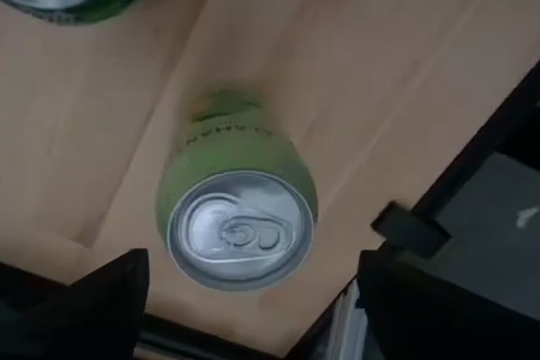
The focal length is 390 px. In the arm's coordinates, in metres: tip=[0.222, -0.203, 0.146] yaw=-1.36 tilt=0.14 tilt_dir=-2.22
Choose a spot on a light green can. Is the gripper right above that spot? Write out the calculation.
Light green can: pixel (235, 193)
Spot straight below the gripper: (242, 218)
Gap right in the picture ≈ -0.002 m
Gap up in the picture ≈ 0.010 m
Picture right, in the arm's axes = (cos(yaw), sin(yaw)) = (cos(-1.36), sin(-1.36)) = (0.209, -0.978)
Picture up, in the arm's axes = (-sin(yaw), cos(yaw)) = (0.978, 0.209)
Move = gap right × picture right + gap up × picture up = -0.002 × (0.209, -0.978) + 0.010 × (0.978, 0.209) = (0.009, 0.004) m
Target = tip + move = (0.222, -0.203) + (0.009, 0.004) = (0.231, -0.199) m
Length of the move = √(0.009² + 0.004²) = 0.010 m
Lined up (within 0.02 m)? 0.010 < 0.02, so yes
